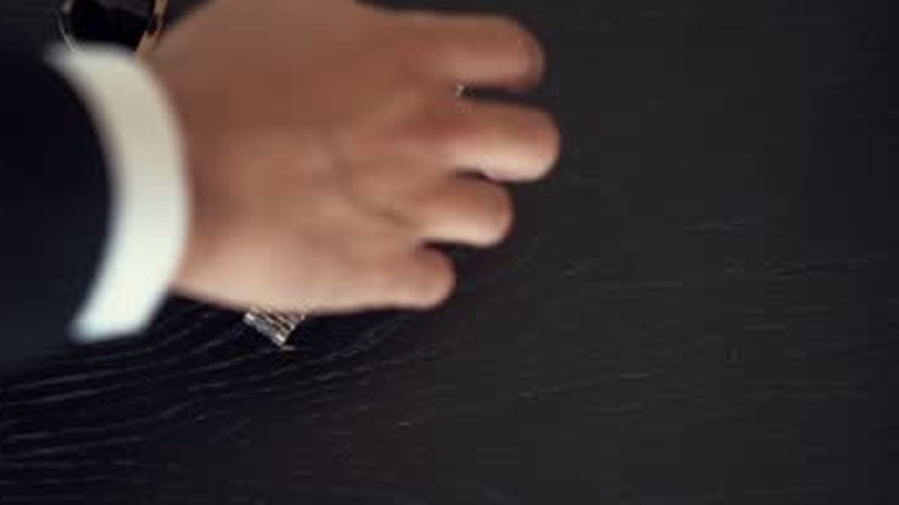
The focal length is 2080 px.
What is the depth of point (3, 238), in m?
0.572
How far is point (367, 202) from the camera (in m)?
0.656
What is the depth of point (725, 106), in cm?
78.0
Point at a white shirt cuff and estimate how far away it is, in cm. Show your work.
Pixel: (130, 189)
Endpoints: (122, 50), (137, 331)
Size in the image = √((137 − 122)² + (331 − 50)²) = 281 px
Physical size ≈ 8.0 cm
Depth = focal length × physical size ÷ size in the image = 2080 × 8.0 ÷ 281 = 59.2 cm
